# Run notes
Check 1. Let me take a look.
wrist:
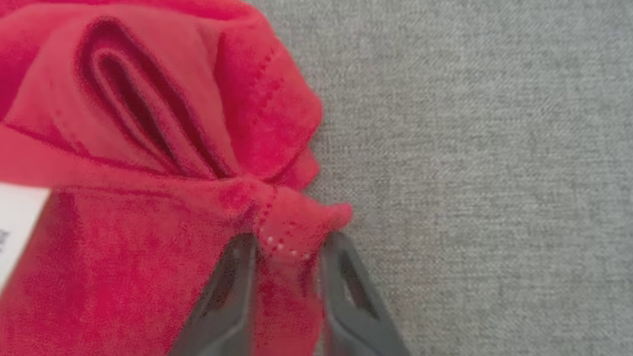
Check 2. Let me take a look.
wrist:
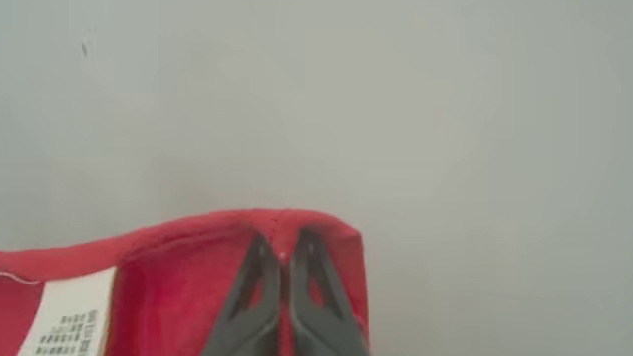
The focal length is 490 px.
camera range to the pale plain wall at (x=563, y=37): 30 centimeters
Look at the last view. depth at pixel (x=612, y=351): 34 centimeters
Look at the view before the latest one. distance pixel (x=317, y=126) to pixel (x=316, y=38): 3 centimeters
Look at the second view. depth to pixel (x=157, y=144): 43 centimeters
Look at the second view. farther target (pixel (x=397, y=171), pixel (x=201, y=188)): pixel (x=201, y=188)
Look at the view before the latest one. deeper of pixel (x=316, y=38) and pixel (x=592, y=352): pixel (x=316, y=38)
